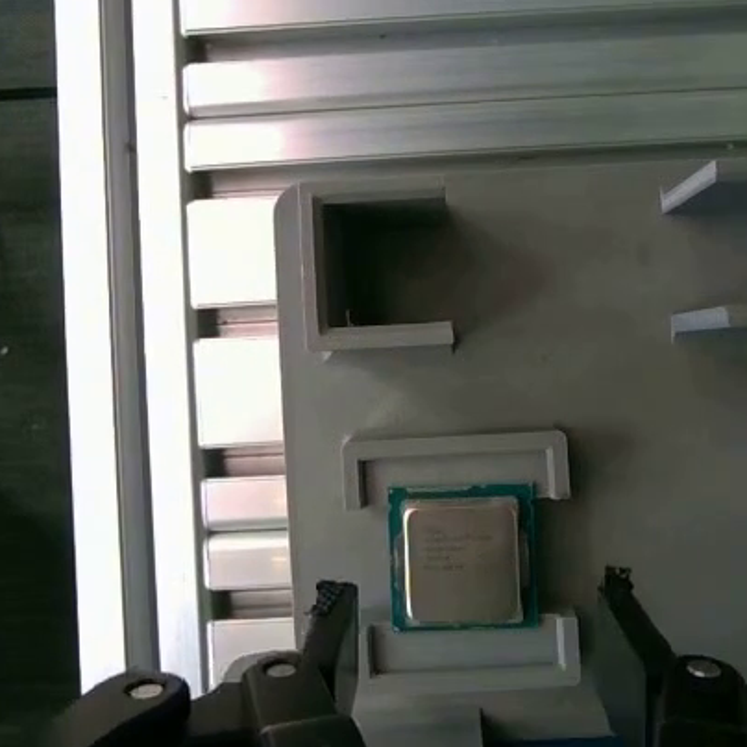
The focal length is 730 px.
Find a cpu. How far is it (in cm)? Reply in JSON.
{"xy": [463, 555], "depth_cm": 18.5}
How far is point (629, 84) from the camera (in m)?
0.211
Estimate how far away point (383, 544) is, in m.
0.197
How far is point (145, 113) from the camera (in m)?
0.212
